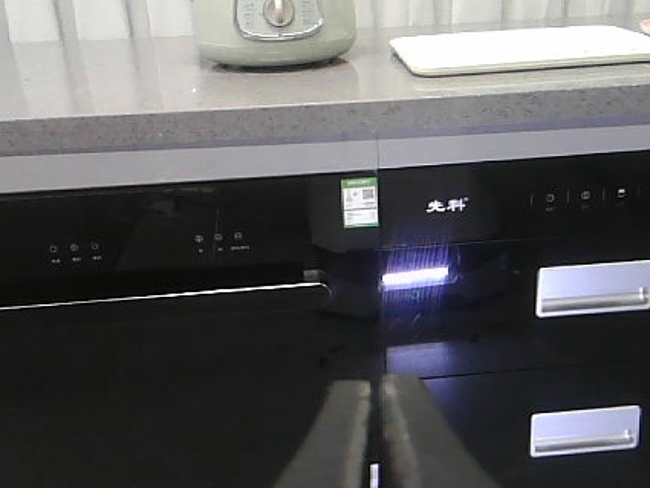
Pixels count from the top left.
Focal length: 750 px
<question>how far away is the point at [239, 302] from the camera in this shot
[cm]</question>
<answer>about 96.6 cm</answer>
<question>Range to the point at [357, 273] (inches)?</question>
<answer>about 38.7 in</answer>
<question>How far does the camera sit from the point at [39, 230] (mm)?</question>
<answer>about 937 mm</answer>
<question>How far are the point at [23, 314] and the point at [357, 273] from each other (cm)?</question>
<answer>about 41.3 cm</answer>
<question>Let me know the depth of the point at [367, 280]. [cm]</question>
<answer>about 98.8 cm</answer>
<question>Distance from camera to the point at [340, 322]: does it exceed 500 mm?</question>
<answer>yes</answer>
